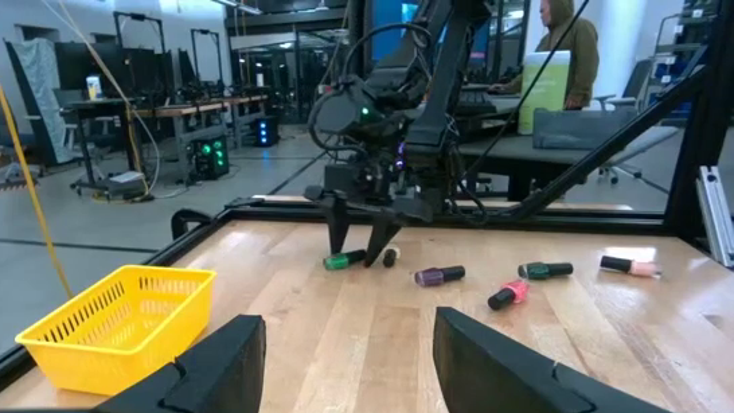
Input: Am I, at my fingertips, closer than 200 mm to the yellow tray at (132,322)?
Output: Nope
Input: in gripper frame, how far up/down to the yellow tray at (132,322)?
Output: 179 mm down
